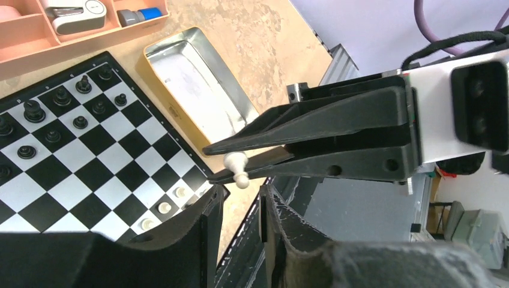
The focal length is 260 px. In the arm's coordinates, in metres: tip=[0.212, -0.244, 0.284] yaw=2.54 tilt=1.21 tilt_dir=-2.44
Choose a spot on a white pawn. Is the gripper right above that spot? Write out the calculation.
White pawn: at (236, 158)
Where the gripper would land: (239, 191)
Gap right in the picture: about -0.001 m
Gap up in the picture: about 0.020 m
Picture right, in the arm's axes = (cos(yaw), sin(yaw)) = (cos(2.54), sin(2.54)) = (-0.824, 0.566)
Picture up, in the arm's axes = (-sin(yaw), cos(yaw)) = (-0.566, -0.824)
Move = gap right * picture right + gap up * picture up = -0.001 * (-0.824, 0.566) + 0.020 * (-0.566, -0.824) = (-0.010, -0.017) m
New position = tip + move = (0.212, -0.244) + (-0.010, -0.017) = (0.202, -0.261) m
Length of the move = sqrt((-0.010)^2 + (-0.017)^2) = 0.01972 m
Lined up (within 0.02 m)? 0.01972 < 0.02, so yes
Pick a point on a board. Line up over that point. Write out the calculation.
Board: at (120, 166)
Where the gripper would land: (239, 191)
Gap right in the picture: about -0.038 m
Gap up in the picture: about 0.055 m
Picture right, in the arm's axes = (cos(yaw), sin(yaw)) = (cos(2.54), sin(2.54)) = (-0.824, 0.566)
Picture up, in the arm's axes = (-sin(yaw), cos(yaw)) = (-0.566, -0.824)
Move = gap right * picture right + gap up * picture up = -0.038 * (-0.824, 0.566) + 0.055 * (-0.566, -0.824) = (0.000, -0.067) m
New position = tip + move = (0.212, -0.244) + (0.000, -0.067) = (0.212, -0.311) m
Length of the move = sqrt(0.000^2 + (-0.067)^2) = 0.067 m
Lined up before the move (within 0.02 m)? 0.067 >= 0.02, so no
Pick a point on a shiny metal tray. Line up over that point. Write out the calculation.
Shiny metal tray: at (188, 64)
Where the gripper would land: (239, 191)
Gap right in the picture: about 0.041 m (measured parallel to the ground, though from here the point appears left of the landing spot)
Gap up in the picture: about 0.248 m
Picture right, in the arm's axes = (cos(yaw), sin(yaw)) = (cos(2.54), sin(2.54)) = (-0.824, 0.566)
Picture up, in the arm's axes = (-sin(yaw), cos(yaw)) = (-0.566, -0.824)
Move = gap right * picture right + gap up * picture up = 0.041 * (-0.824, 0.566) + 0.248 * (-0.566, -0.824) = (-0.174, -0.181) m
New position = tip + move = (0.212, -0.244) + (-0.174, -0.181) = (0.038, -0.425) m
Length of the move = sqrt((-0.174)^2 + (-0.181)^2) = 0.251 m
Lined up before the move (within 0.02 m)? 0.251 >= 0.02, so no
